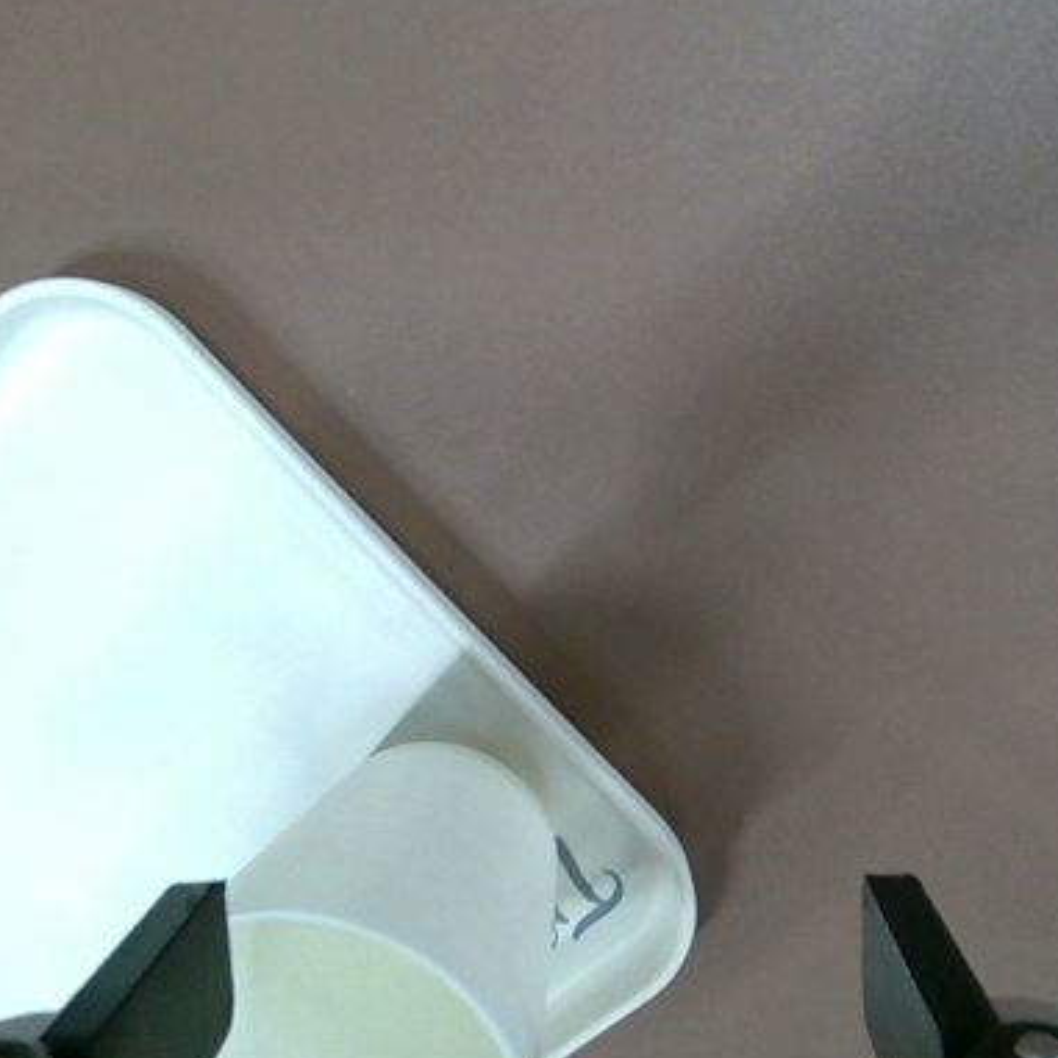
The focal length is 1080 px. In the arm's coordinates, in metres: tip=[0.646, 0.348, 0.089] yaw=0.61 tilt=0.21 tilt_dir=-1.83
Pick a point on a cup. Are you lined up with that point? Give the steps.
Cup: pixel (392, 917)
Where the gripper would land: (628, 667)
Gap right in the image ≈ -0.027 m
Gap up in the image ≈ -0.009 m
Image right, in the arm's axes = (cos(yaw), sin(yaw)) = (cos(0.61), sin(0.61)) = (0.820, 0.573)
Image up, in the arm's axes = (-sin(yaw), cos(yaw)) = (-0.573, 0.820)
Move = gap right · image right + gap up · image up = -0.027 · (0.820, 0.573) + (-0.009) · (-0.573, 0.820) = (-0.017, -0.023) m
New position = tip + move = (0.646, 0.348) + (-0.017, -0.023) = (0.629, 0.325) m
Distance to move = √((-0.017)² + (-0.023)²) = 0.029 m
Lined up (within 0.02 m)? 0.029 ≥ 0.02, so no
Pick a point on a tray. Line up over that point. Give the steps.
Tray: pixel (84, 631)
Where the gripper would land: (628, 667)
Gap right in the image ≈ -0.132 m
Gap up in the image ≈ 0.006 m
Image right, in the arm's axes = (cos(yaw), sin(yaw)) = (cos(0.61), sin(0.61)) = (0.820, 0.573)
Image up, in the arm's axes = (-sin(yaw), cos(yaw)) = (-0.573, 0.820)
Move = gap right · image right + gap up · image up = -0.132 · (0.820, 0.573) + 0.006 · (-0.573, 0.820) = (-0.112, -0.071) m
New position = tip + move = (0.646, 0.348) + (-0.112, -0.071) = (0.534, 0.277) m
Distance to move = √((-0.112)² + (-0.071)²) = 0.133 m
Lined up already (within 0.02 m)? 0.133 ≥ 0.02, so no
